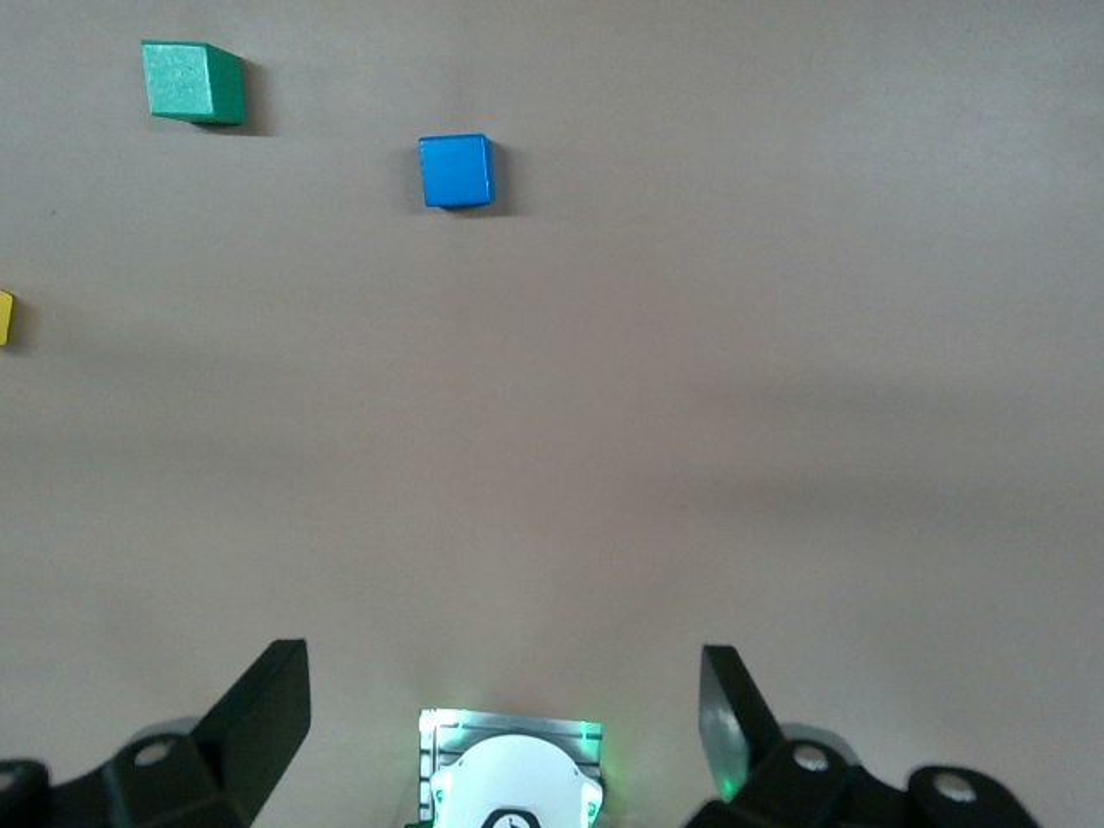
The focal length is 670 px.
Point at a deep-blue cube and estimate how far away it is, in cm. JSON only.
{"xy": [457, 164], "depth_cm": 49.9}
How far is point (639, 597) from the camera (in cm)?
66.4
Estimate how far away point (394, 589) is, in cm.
66.8
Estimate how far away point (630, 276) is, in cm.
56.7
